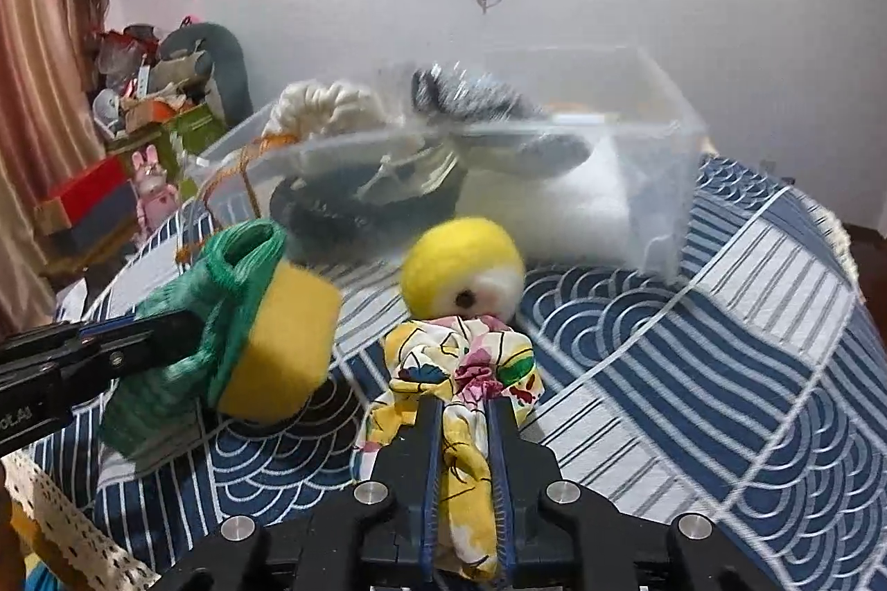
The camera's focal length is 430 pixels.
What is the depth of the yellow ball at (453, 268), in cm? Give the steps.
True size ≈ 4.4 cm
Edge pixels: (402, 267), (525, 270)
Size in pixels = √((525 − 402)² + (270 − 267)²) = 123 px
Depth = focal length × true size ÷ size in pixels = 430 × 4.4 ÷ 123 = 15.4 cm
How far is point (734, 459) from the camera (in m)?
0.116
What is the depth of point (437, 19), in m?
1.257
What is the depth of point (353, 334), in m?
0.186
